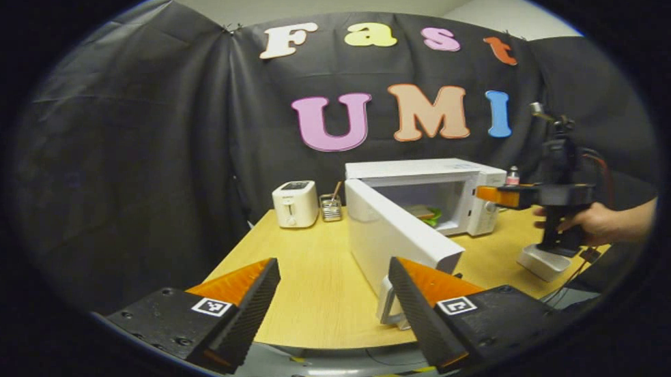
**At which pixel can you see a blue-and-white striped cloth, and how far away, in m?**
I'd need a view that shows the blue-and-white striped cloth, and this one doesn't.

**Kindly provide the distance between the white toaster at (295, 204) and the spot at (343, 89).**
0.52m.

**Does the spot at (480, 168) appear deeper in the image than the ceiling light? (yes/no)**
No ceiling light in view, so I can't say.

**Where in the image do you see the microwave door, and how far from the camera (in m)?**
(399, 238), 0.23m

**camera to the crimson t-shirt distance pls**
I can't answer that: there isn't a crimson t-shirt in the photo.

